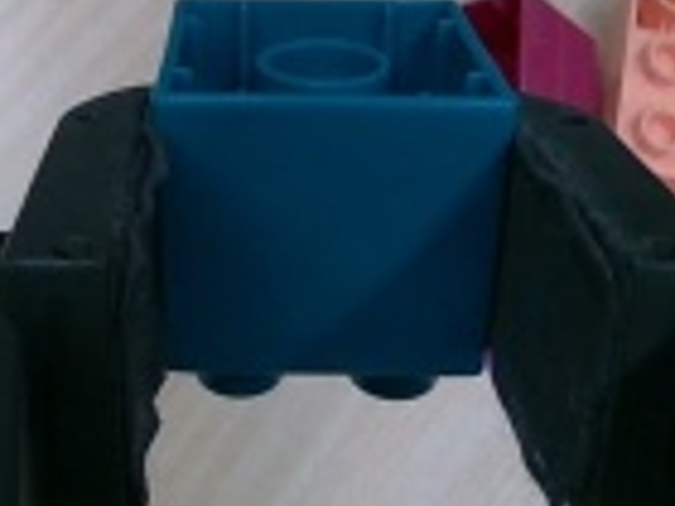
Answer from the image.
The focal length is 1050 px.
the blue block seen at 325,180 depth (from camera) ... 9.5 cm
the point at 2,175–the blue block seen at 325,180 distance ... 14.4 cm
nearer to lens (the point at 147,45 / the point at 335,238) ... the point at 335,238
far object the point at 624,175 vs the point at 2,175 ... the point at 2,175
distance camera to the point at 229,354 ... 10.2 cm
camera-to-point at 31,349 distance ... 7.5 cm
